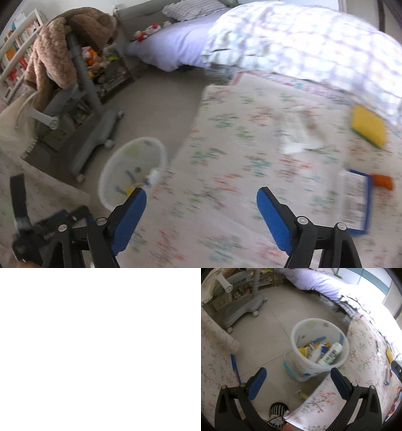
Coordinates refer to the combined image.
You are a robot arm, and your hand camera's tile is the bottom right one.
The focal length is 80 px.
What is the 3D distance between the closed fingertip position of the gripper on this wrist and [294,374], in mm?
224

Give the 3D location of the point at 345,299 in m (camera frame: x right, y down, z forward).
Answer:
(0.315, -0.317, 0.378)

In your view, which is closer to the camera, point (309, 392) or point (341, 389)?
point (341, 389)

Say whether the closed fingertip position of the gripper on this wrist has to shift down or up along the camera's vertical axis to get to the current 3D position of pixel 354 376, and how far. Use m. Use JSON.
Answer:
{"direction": "down", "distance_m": 0.046}

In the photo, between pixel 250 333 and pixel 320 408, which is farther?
pixel 250 333

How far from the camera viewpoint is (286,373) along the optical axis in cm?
44.7

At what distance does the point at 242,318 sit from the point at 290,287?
99.7 centimetres

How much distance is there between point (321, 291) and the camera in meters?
0.590

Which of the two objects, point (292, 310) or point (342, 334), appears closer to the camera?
point (342, 334)

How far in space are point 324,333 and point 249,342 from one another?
530 millimetres

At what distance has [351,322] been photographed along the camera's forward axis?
28.4cm

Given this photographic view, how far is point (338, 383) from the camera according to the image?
0.255 ft

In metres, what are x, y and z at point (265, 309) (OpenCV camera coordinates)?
(-0.354, -0.405, 0.707)

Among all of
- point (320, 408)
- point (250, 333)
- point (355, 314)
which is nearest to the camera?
point (320, 408)

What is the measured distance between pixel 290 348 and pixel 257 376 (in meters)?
0.454

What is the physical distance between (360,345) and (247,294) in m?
1.570

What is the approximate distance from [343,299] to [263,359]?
2.238 feet

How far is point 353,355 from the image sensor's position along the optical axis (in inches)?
7.44

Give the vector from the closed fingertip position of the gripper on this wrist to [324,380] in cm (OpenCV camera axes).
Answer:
(6.8, 5.1, 4.8)

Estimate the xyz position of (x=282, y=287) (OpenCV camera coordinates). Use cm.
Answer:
(-28.4, -107.3, 106.8)

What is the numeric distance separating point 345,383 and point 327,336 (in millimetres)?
261

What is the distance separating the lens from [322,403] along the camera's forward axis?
12.8 centimetres

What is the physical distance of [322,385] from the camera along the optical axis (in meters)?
0.167

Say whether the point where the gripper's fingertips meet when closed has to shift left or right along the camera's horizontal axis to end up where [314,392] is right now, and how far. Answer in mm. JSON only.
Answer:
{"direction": "right", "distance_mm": 38}

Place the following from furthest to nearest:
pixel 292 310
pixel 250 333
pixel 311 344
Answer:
pixel 292 310 → pixel 250 333 → pixel 311 344

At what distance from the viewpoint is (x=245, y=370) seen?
0.413 metres

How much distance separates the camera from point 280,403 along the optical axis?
0.346 metres
